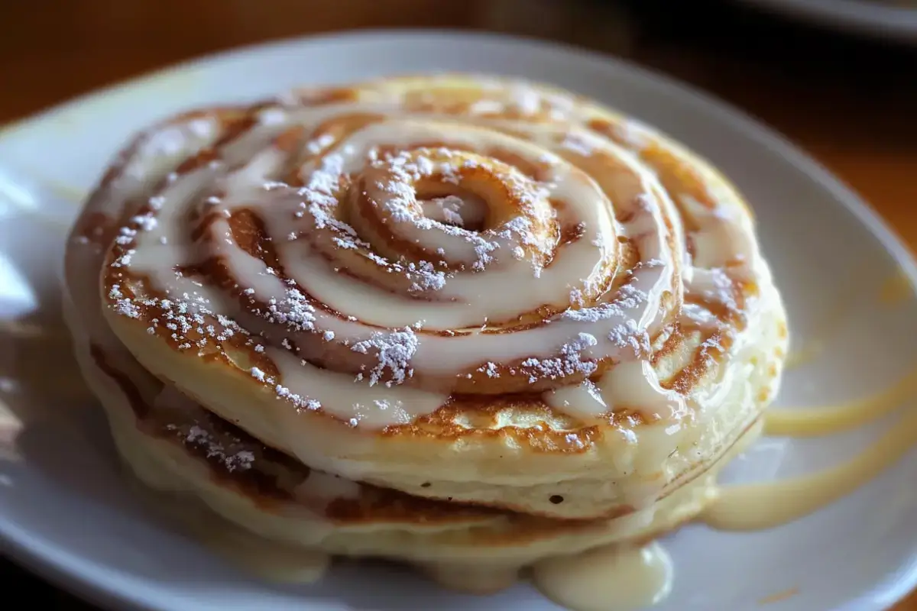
Can you tell how far the cinnamon roll pancake seen at (423, 317) is from the camera? -> Approx. 21.7 centimetres.
depth of the spot at (372, 147) -> Approx. 25.0 centimetres.
Now find how far the spot at (79, 173) is from the cinnamon roll pancake seen at (423, 317). -> Approx. 11.1 centimetres.
Tell me how far it is between the spot at (893, 302) and the spot at (746, 483). -> Approx. 5.9 centimetres.
Does the camera see the spot at (79, 173) from a shorter distance than the spot at (746, 483)? (yes/no) -> No.
the depth at the spot at (893, 302)? -> Approx. 26.9 centimetres.
